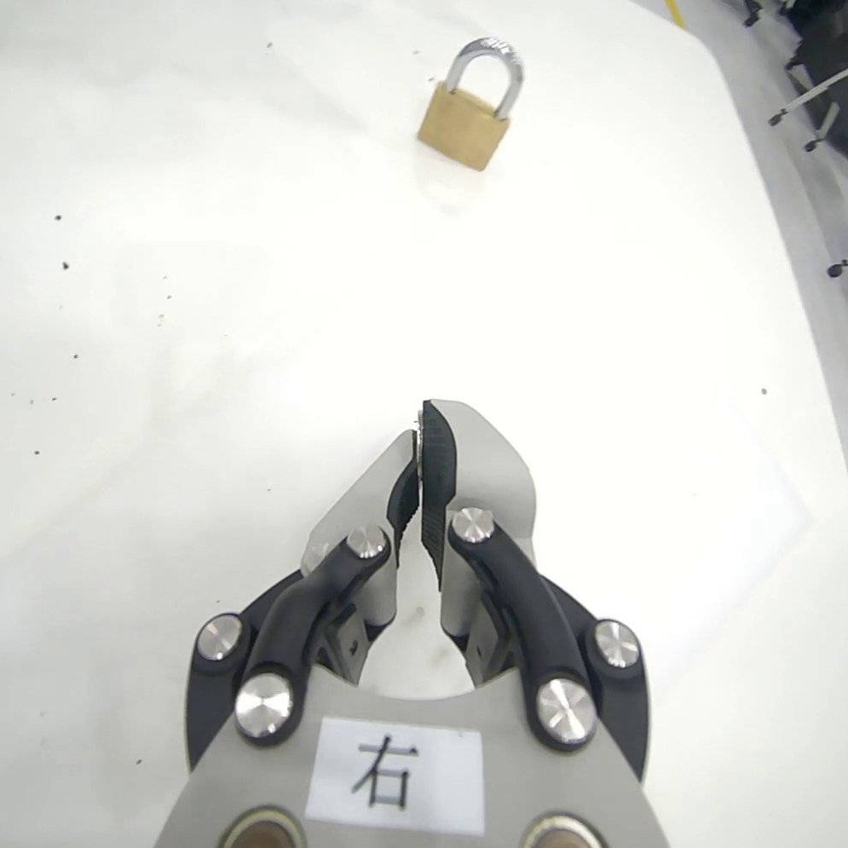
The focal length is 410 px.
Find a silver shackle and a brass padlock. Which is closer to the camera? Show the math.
Silver shackle: at (496, 48), depth ≈ 18.7 cm
Brass padlock: at (462, 126), depth ≈ 22.6 cm
Comparison: 18.7 < 22.6
Answer: silver shackle
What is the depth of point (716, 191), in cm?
32.9
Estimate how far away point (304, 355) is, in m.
0.184
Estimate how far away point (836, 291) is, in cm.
197.0
